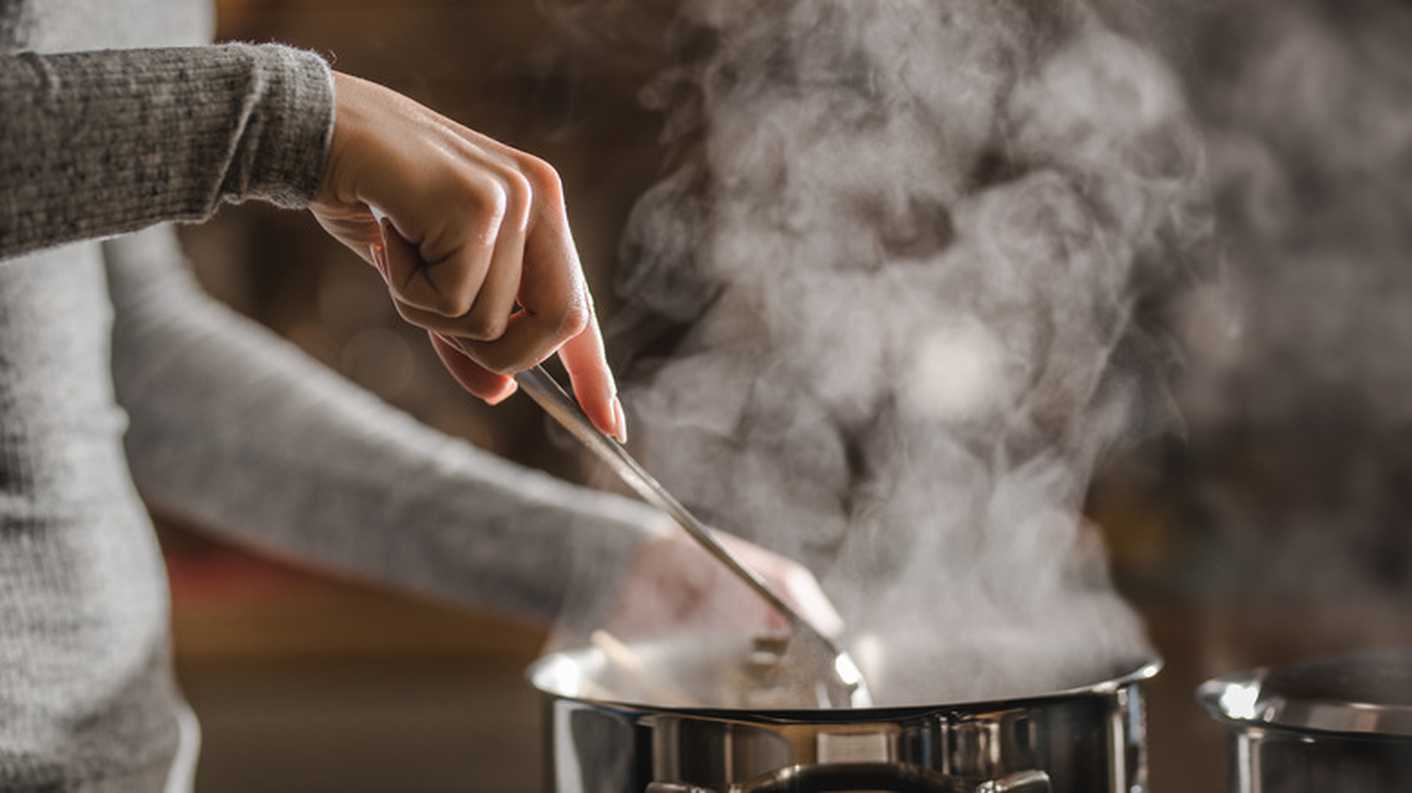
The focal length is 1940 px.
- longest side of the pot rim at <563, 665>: 0.265 m
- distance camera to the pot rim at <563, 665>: 0.850 m
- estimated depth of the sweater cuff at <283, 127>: 0.730 m
